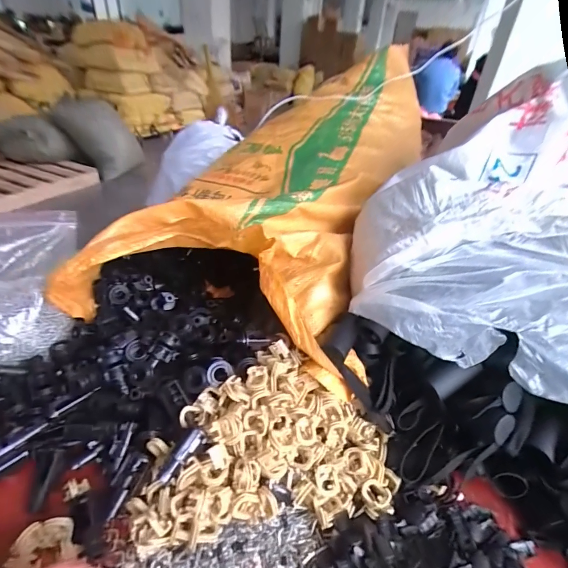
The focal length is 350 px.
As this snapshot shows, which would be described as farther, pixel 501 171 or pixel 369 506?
pixel 501 171

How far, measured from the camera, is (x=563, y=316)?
31.4 centimetres

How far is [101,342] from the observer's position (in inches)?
16.37

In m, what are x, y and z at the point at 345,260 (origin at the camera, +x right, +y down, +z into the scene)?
(0.081, -0.031, 0.455)

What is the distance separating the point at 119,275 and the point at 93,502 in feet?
0.991

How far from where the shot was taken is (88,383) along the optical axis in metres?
0.379

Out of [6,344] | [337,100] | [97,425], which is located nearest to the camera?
[97,425]

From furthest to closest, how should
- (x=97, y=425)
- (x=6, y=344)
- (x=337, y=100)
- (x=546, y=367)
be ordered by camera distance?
(x=337, y=100)
(x=6, y=344)
(x=97, y=425)
(x=546, y=367)

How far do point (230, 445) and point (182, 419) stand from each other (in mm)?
56

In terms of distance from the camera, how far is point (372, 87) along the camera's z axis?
78.8 cm

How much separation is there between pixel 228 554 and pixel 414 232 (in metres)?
0.357

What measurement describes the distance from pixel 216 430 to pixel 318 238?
0.872 feet

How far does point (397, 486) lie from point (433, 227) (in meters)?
0.272

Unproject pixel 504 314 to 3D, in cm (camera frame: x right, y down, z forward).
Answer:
(20.5, 2.8, 32.2)

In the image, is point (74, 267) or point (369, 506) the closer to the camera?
point (369, 506)

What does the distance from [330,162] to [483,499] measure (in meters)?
0.555

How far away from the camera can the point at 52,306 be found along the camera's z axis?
1.396 ft

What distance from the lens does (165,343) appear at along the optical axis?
0.396 m

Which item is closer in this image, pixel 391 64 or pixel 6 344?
pixel 6 344

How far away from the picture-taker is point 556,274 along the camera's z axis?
0.323m

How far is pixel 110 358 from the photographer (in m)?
0.383

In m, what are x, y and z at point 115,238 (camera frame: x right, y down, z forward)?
(-0.202, -0.054, 0.417)

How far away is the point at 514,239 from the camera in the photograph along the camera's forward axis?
1.186 feet
